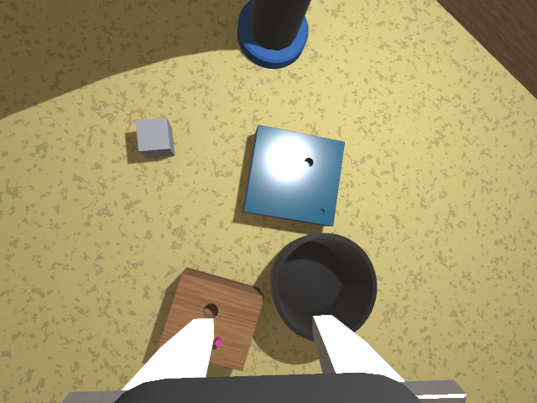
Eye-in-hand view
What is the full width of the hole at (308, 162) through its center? 1.1 centimeters.
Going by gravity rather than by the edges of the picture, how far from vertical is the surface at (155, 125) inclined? 90 degrees.
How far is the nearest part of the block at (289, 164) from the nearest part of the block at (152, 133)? 9.2 centimeters.
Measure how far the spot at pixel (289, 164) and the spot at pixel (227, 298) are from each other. 16.4 centimeters.
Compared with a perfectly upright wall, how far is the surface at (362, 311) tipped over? 4 degrees.
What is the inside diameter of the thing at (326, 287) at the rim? 10.2 centimeters.
